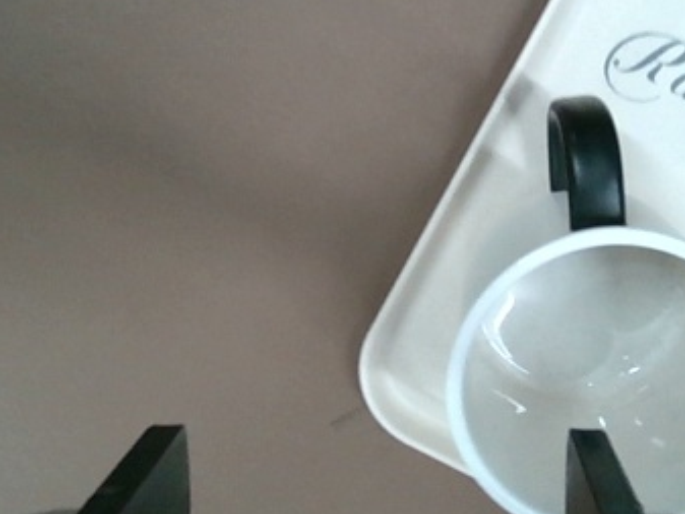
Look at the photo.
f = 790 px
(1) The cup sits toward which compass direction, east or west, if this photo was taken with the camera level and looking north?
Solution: East
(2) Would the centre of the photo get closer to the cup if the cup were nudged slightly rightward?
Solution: No
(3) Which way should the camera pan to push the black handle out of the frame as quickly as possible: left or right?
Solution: Left
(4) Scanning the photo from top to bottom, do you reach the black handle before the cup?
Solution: Yes
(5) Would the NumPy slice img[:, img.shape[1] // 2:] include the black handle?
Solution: Yes
